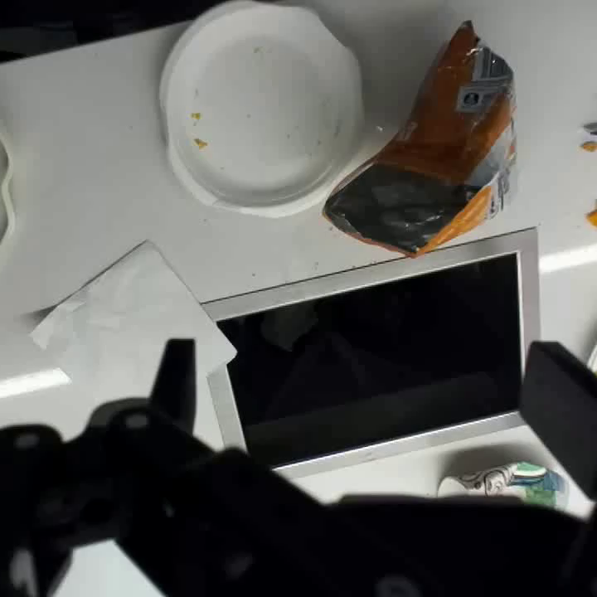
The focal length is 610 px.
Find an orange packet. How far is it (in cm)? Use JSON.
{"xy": [441, 146], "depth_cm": 35.3}
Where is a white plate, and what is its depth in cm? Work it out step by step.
Location: (271, 108)
Opposite edges: (165, 144), (360, 71)
Apparent size = √((360 - 165)² + (144 - 71)²) = 208 px
True size ≈ 14.6 cm
Depth = focal length · true size / apparent size = 610 · 14.6 / 208 = 42.8 cm
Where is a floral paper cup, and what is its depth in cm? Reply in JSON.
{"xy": [526, 482], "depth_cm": 54.2}
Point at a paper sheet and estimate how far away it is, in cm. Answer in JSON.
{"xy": [130, 316], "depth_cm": 48.6}
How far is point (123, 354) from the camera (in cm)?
49.7
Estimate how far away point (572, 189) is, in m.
0.484
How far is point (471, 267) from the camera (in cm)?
50.2
